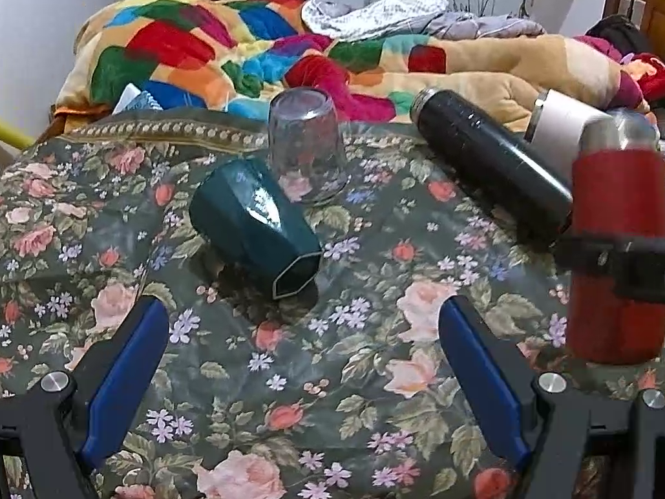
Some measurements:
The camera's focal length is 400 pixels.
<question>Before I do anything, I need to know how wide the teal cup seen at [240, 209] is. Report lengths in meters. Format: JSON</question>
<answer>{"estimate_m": 0.061}</answer>
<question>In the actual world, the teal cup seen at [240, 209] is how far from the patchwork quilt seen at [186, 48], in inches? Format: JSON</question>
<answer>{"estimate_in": 21.7}</answer>
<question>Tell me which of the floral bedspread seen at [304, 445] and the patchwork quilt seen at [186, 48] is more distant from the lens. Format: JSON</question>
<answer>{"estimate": "patchwork quilt"}</answer>
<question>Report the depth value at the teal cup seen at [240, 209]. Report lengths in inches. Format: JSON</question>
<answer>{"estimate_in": 10.1}</answer>
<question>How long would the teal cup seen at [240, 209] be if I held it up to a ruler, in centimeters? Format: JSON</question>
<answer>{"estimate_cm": 10.2}</answer>
